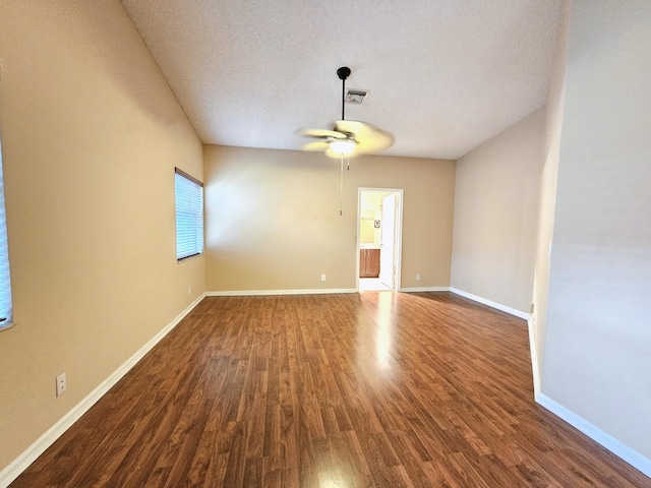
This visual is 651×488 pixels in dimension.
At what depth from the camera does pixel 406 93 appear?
10.3ft

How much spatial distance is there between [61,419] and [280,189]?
12.9 ft

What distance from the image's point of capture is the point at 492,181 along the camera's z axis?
4277 millimetres

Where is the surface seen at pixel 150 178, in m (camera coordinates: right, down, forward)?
(-1.78, -0.67, 2.63)

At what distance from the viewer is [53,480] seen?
49.6 inches

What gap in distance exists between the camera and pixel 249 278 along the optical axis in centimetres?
485

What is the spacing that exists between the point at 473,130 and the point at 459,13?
2.29 metres

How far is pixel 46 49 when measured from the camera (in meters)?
1.45

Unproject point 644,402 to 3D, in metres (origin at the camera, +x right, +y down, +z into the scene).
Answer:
(1.69, 0.84, 1.37)

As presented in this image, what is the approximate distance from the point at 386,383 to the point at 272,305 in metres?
2.56

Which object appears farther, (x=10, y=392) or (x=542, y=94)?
(x=542, y=94)

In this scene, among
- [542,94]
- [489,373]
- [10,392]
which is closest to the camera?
[10,392]

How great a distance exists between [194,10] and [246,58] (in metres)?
0.55

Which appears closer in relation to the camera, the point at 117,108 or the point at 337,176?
the point at 117,108

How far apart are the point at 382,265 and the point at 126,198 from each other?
5147 mm

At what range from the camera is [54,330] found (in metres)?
1.50

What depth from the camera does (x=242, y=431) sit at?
159 centimetres

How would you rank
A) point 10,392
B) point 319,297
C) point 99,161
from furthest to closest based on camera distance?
point 319,297, point 99,161, point 10,392

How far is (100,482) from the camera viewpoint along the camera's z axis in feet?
4.11

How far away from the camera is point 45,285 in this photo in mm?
1443

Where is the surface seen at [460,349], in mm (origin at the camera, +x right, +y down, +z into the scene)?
(1450, 1133, 2781)

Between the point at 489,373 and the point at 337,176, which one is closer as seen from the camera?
the point at 489,373

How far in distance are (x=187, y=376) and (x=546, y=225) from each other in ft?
11.1
